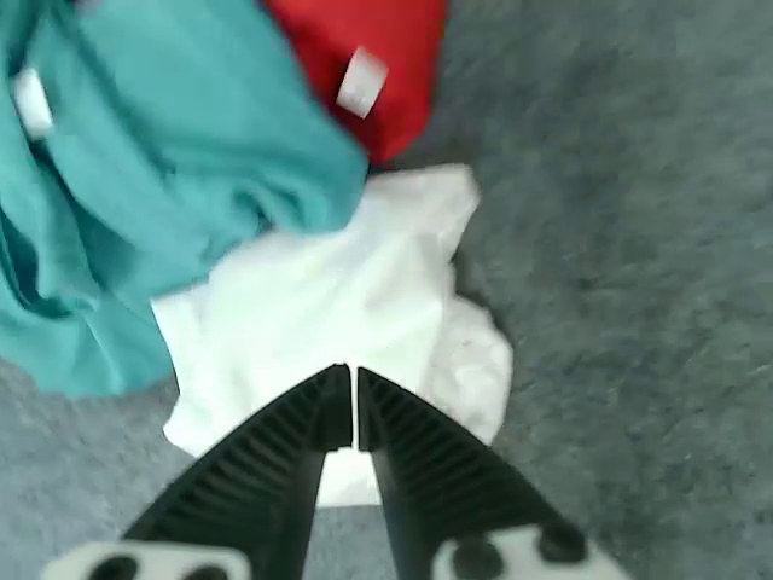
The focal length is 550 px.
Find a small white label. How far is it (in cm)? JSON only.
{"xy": [366, 73], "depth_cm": 19.8}
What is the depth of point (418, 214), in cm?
20.9
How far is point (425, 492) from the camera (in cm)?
9.2
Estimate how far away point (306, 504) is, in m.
0.100
